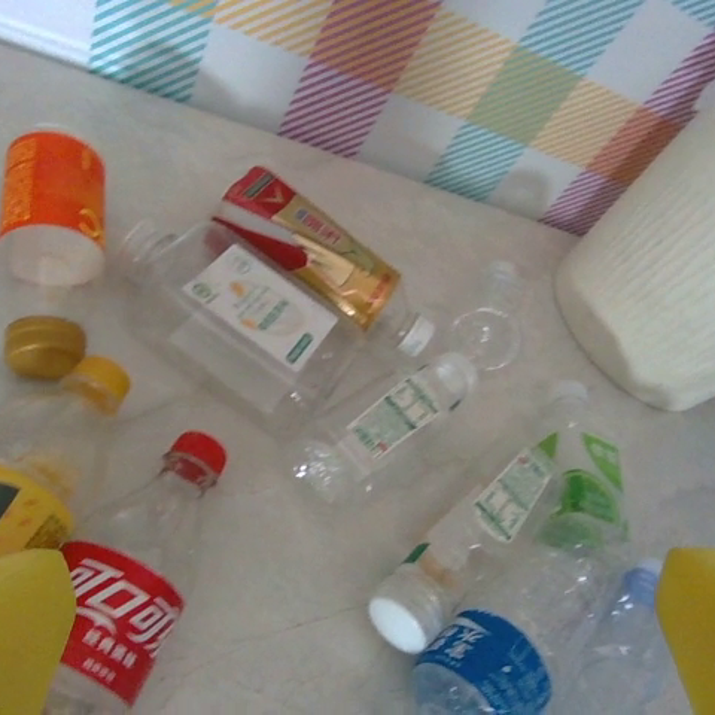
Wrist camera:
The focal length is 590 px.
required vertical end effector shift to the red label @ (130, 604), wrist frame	5 in down
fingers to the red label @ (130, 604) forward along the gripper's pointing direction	4 in
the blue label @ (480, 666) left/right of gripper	right
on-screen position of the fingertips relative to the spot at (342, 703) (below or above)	above
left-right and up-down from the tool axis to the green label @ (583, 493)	6 in to the right, 8 in down
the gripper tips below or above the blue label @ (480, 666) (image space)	above
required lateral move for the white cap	right
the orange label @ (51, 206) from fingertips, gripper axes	7 in to the left, 0 in up, 11 in forward
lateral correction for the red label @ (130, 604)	left
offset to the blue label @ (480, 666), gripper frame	2 in to the right, 8 in down, 5 in forward
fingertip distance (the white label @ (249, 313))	11 in
